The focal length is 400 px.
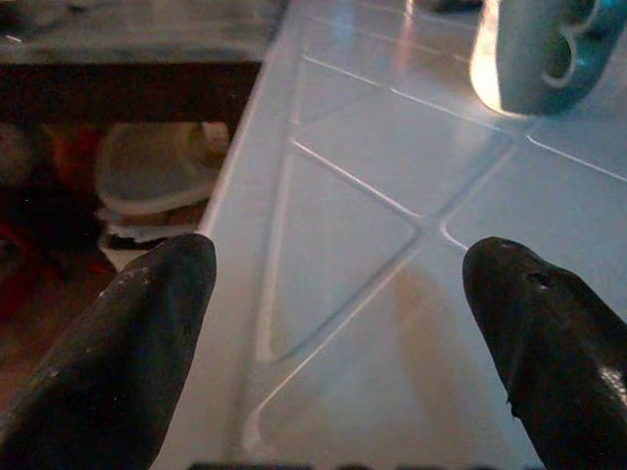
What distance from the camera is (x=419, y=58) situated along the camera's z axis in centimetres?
31.6

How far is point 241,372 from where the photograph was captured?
4.49 inches

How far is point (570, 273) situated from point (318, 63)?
0.280m

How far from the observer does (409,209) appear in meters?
0.175

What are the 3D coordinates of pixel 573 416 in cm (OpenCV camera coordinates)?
(4.1, 2.9, 6.3)

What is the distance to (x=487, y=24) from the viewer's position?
0.720ft

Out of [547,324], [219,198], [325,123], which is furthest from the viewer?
[325,123]

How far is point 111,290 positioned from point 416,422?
0.261 ft

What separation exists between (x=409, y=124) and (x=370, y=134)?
0.092 feet

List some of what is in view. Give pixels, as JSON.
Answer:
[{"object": "mug", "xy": [540, 49]}]

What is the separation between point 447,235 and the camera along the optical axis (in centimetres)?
16.2

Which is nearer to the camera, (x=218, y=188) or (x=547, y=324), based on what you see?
(x=547, y=324)

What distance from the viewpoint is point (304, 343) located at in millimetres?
123

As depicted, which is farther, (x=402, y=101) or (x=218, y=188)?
(x=402, y=101)

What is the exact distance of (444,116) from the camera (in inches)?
9.65

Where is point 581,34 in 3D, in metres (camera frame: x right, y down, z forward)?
(0.125, -0.095, 0.189)

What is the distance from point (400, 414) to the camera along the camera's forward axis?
0.104 m

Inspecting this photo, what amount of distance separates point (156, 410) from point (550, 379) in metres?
0.069
